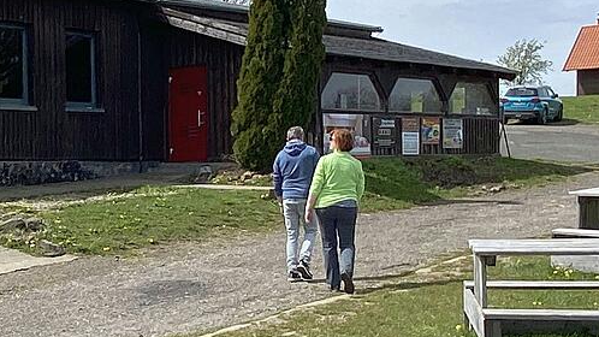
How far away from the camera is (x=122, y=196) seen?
58.7 feet

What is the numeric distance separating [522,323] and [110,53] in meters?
16.7

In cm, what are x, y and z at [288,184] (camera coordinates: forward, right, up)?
(1145, -13, -18)

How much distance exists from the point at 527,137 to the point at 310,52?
17915 millimetres

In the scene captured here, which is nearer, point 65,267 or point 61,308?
point 61,308

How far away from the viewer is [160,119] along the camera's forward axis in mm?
23539

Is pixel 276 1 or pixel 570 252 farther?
pixel 276 1

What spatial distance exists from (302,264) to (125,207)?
5.91m

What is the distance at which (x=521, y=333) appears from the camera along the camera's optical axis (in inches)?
287

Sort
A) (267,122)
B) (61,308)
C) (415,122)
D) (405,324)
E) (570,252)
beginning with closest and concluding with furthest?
(570,252), (405,324), (61,308), (267,122), (415,122)

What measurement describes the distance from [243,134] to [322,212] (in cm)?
962

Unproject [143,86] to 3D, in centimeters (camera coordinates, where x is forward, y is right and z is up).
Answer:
(2318, -360, 190)

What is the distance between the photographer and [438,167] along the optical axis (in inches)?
923

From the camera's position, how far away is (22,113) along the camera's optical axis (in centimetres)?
2064

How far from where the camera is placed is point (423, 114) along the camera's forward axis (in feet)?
82.1

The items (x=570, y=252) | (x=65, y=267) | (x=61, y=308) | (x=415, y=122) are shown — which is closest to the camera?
(x=570, y=252)

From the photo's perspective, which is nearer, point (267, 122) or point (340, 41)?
point (267, 122)

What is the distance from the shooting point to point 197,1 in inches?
984

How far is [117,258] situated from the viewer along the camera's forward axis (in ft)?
43.7

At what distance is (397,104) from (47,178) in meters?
8.43

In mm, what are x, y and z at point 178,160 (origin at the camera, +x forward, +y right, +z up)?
(23416, -2814, 182)

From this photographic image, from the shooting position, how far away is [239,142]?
65.7ft

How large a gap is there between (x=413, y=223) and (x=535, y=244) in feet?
30.1
